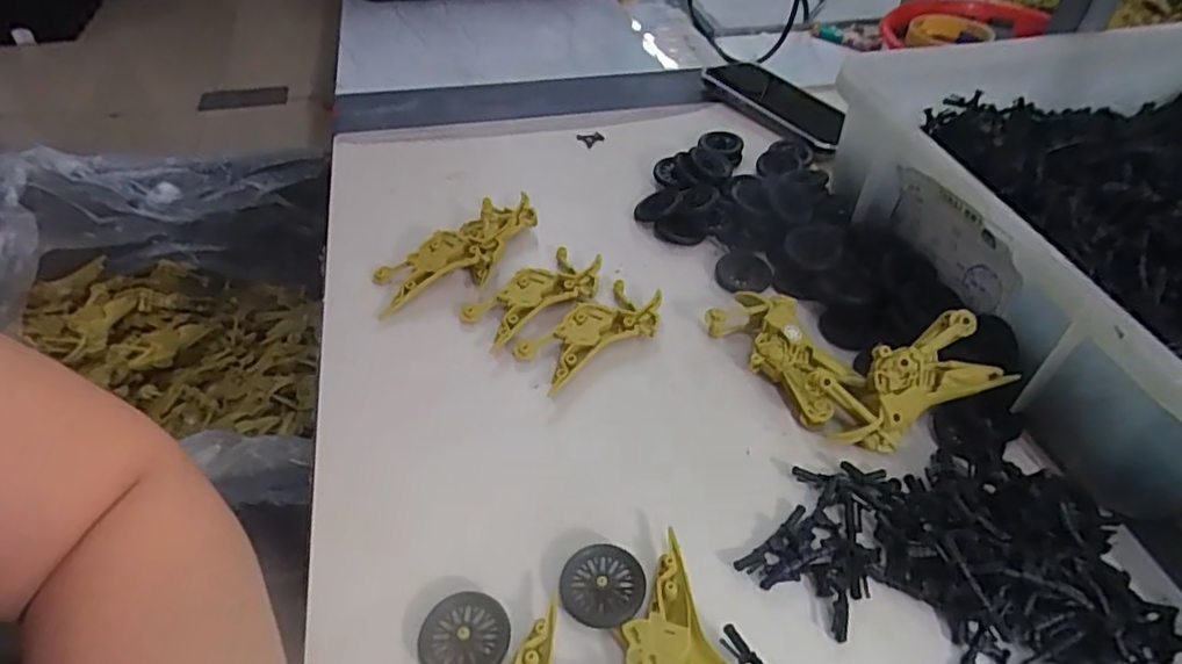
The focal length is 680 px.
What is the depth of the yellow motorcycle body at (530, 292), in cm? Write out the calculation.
Opposite edges: (462, 319), (600, 258)
Actual size ≈ 9.9 cm
Apparent size = √((600 - 462)² + (319 - 258)²) = 151 px
Depth = focal length × actual size / apparent size = 680 × 9.9 / 151 = 44.6 cm
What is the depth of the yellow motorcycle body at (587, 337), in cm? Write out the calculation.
Opposite edges: (512, 352), (661, 293)
Actual size ≈ 10.0 cm
Apparent size = √((661 - 512)² + (352 - 293)²) = 160 px
Depth = focal length × actual size / apparent size = 680 × 10.0 / 160 = 42.5 cm
